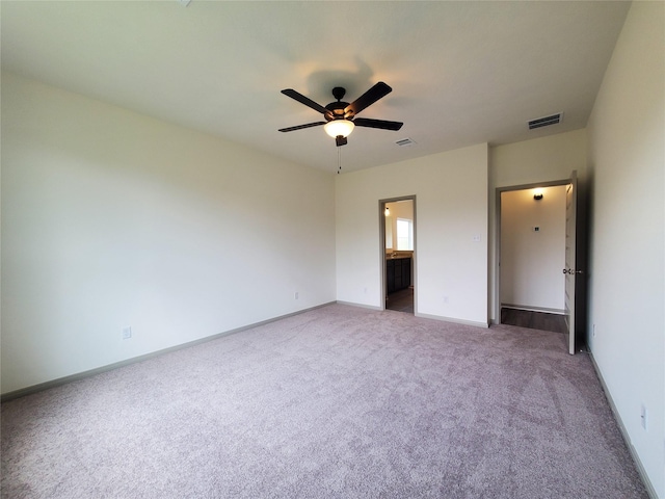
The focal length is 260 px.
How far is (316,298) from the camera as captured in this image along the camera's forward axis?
5133 mm

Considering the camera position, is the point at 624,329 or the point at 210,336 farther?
the point at 210,336

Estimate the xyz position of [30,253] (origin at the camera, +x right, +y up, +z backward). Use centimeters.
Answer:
(-270, -3, -228)

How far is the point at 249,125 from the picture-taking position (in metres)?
3.20

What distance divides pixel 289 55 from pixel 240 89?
0.71m

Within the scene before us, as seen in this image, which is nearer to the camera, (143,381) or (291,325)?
(143,381)

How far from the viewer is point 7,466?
5.05ft

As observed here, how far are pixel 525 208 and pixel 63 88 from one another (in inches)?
266

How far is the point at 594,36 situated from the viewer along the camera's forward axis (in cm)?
186

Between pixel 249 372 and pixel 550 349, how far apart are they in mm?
3462

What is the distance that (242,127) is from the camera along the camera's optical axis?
3.26 metres

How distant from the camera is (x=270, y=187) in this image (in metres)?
4.29

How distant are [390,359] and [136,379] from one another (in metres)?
2.61

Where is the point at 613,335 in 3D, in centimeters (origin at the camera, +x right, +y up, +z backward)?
(221, -67, -200)

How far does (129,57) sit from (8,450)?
2907 millimetres

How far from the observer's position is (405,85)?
242 cm

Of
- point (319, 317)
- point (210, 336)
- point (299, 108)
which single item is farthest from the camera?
point (319, 317)

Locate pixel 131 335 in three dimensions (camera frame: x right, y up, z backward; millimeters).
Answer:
(-2238, -954, -2842)

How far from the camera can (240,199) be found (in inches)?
152

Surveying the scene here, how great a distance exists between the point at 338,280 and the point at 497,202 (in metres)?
3.28

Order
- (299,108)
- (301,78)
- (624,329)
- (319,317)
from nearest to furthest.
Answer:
(624,329) → (301,78) → (299,108) → (319,317)

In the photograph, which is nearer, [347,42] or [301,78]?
[347,42]

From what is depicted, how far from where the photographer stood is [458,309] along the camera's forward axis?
4.15 m
